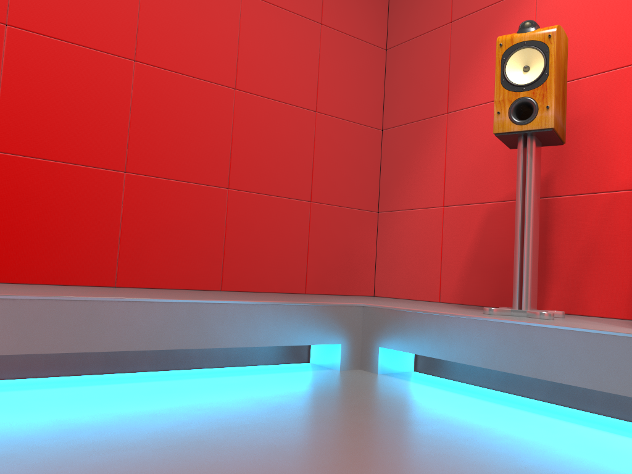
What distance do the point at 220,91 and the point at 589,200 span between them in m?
1.74

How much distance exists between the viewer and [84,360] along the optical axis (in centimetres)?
170

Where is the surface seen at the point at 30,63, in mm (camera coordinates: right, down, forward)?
(-1133, -687, 2173)

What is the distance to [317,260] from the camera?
2.99 meters

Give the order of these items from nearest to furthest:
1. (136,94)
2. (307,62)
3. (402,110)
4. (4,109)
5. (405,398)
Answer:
(405,398) → (4,109) → (136,94) → (307,62) → (402,110)

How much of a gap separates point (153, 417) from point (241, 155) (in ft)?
5.51

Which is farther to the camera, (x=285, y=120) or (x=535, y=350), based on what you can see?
(x=285, y=120)

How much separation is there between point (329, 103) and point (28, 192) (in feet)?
5.33

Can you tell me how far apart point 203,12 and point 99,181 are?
975 millimetres

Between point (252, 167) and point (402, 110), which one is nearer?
point (252, 167)

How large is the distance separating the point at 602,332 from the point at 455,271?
1380 mm

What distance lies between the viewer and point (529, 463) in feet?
3.56

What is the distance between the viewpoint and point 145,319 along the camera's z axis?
5.30 feet

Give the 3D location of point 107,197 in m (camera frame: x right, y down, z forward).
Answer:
(-0.89, -0.17, 2.34)

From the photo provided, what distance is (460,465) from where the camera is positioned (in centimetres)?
105

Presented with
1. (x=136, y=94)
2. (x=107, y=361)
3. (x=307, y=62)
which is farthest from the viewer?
(x=307, y=62)

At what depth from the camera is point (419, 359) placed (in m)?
2.13

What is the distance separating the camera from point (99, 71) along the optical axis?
7.64 ft

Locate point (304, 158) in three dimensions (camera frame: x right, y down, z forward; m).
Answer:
(-0.06, -0.43, 2.96)

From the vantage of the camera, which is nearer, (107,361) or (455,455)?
(455,455)

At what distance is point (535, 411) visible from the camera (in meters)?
1.55

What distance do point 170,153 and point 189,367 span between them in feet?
3.47

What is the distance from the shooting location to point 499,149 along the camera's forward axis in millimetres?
2620
